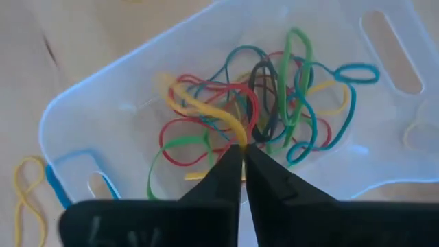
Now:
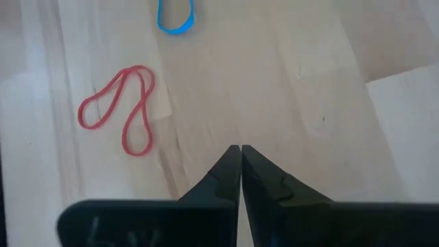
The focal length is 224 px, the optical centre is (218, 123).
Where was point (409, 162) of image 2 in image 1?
out of view
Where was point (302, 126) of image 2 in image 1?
out of view
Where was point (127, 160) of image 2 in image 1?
out of view
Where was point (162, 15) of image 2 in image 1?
out of view
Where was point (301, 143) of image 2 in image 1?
out of view
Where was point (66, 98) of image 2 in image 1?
out of view
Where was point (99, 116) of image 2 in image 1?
out of view
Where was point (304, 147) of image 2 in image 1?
out of view
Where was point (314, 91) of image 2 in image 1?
out of view
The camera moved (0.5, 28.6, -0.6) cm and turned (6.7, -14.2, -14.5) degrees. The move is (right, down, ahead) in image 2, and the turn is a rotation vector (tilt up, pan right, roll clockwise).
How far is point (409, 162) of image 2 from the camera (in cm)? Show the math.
Same point in image 1: out of view, so can't triangulate
Depth ≈ 13.8 cm
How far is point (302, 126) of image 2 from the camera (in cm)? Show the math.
Same point in image 1: out of view, so can't triangulate
Depth ≈ 15.5 cm
